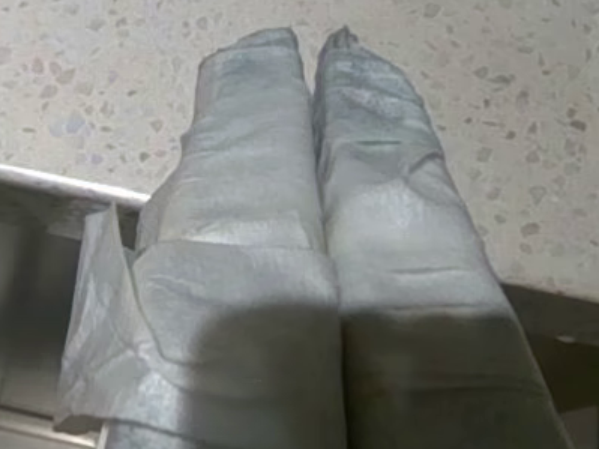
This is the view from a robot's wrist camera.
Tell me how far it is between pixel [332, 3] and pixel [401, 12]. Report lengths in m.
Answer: Looks like 0.019 metres.
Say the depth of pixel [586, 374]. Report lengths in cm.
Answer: The camera is 30.7 centimetres from pixel [586, 374].
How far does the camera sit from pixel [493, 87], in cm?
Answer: I'd say 25.9 centimetres.
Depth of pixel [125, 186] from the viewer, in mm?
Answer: About 239 millimetres from the camera.
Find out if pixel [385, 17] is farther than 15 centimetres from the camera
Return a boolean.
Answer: true
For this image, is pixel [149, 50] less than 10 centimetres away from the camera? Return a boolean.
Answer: false
